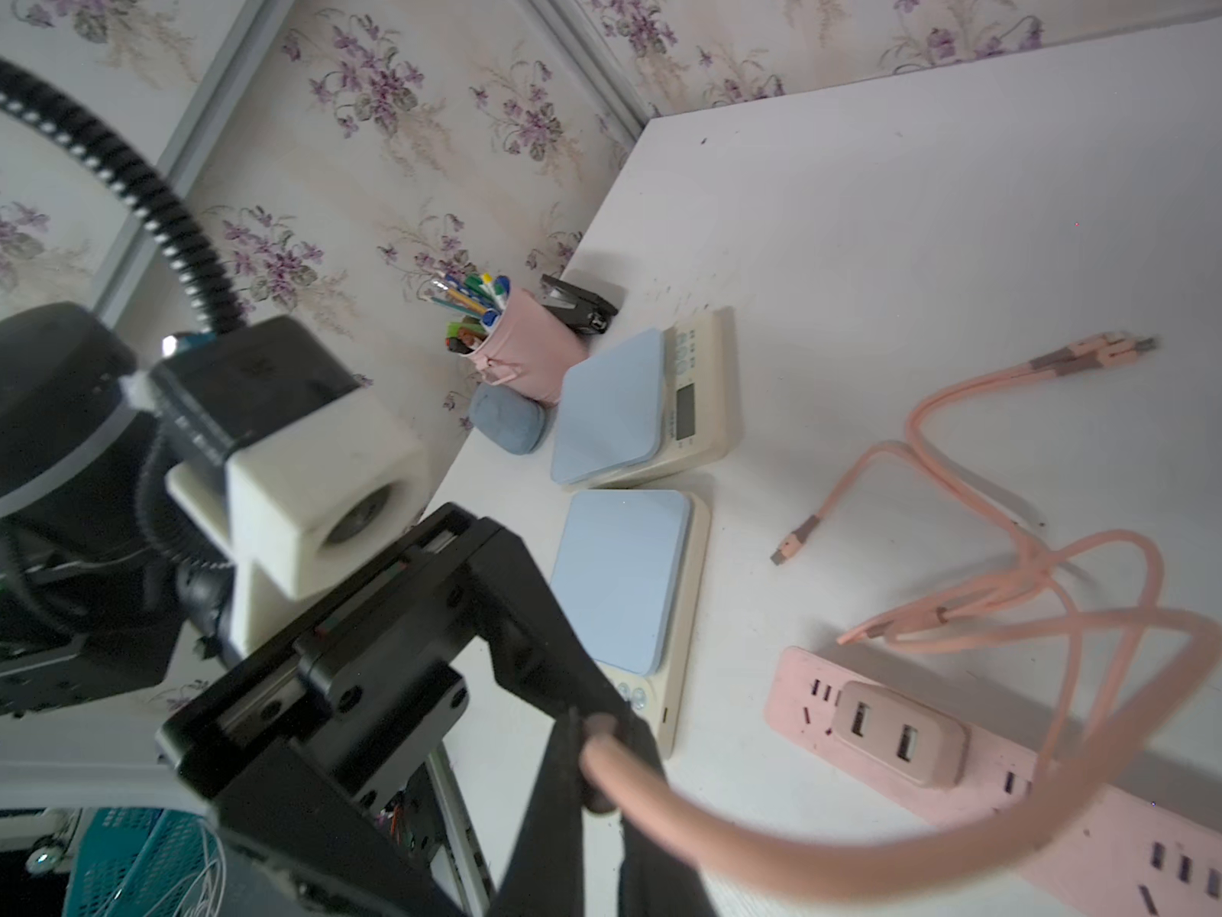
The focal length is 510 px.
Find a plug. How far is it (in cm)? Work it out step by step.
Pixel: (892, 727)
Edge pixels: (885, 765), (915, 701)
Span in pixels = √((915 - 885)² + (765 - 701)²) = 71 px
Actual span ≈ 3.0 cm
Distance = focal length × actual span / span in pixels = 510 × 3.0 / 71 = 21.5 cm
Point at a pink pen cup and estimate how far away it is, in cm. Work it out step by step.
Pixel: (530, 348)
Edge pixels: (507, 385), (556, 317)
Span in pixels = √((556 - 507)² + (385 - 317)²) = 84 px
Actual span ≈ 8.7 cm
Distance = focal length × actual span / span in pixels = 510 × 8.7 / 84 = 52.8 cm
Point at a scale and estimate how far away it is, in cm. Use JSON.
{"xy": [642, 409], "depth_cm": 44.2}
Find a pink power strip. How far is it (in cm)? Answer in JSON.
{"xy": [1136, 861], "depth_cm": 18.6}
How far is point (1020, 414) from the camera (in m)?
0.28
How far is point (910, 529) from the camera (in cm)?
29.9
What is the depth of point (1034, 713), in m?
0.23
